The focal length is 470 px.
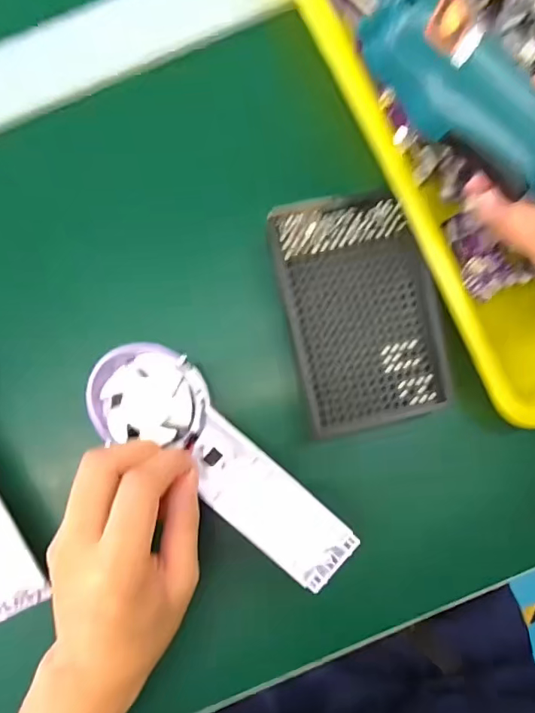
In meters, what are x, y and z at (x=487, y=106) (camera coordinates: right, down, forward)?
(0.096, -0.103, 0.240)

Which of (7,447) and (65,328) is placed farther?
(65,328)

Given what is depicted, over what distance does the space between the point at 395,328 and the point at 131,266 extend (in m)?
0.269

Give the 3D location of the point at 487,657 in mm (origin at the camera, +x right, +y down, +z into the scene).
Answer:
(180, 244, 340)

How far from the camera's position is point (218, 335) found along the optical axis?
53.1 cm

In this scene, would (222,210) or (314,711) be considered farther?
(222,210)

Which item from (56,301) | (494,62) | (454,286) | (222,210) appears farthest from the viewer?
(222,210)

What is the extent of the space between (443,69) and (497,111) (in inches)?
1.19

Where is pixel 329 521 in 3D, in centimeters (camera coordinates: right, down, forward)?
(3.8, 10.0, 26.9)

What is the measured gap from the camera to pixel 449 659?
0.342 m

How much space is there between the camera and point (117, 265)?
1.511ft

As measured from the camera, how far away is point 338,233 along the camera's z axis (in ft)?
1.044

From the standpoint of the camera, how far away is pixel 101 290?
0.446 metres

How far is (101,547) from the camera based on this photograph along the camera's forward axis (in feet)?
0.658

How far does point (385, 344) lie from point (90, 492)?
0.199 metres

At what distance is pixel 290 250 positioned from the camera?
12.36 inches

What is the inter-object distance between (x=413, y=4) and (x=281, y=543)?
0.254m

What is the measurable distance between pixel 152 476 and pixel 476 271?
9.38 inches

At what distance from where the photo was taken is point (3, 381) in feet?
1.147

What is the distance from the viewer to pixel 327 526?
26.8cm

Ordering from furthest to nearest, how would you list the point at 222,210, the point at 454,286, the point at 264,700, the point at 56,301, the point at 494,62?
the point at 222,210 > the point at 56,301 > the point at 264,700 > the point at 454,286 > the point at 494,62

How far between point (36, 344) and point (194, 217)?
0.208 metres

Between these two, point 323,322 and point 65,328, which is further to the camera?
point 65,328
